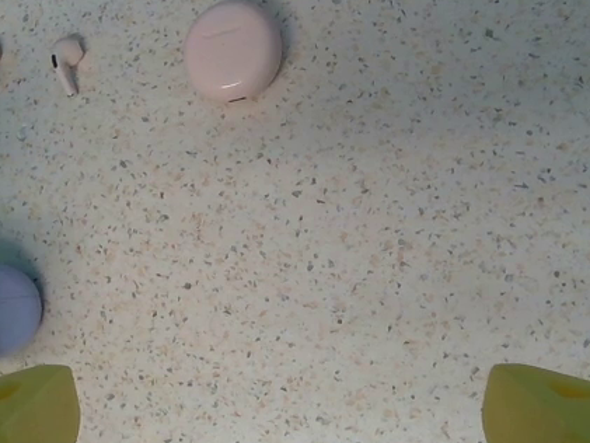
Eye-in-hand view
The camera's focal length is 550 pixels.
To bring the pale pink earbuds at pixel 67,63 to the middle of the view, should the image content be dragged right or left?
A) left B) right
B
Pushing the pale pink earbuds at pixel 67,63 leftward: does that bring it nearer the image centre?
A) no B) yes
A
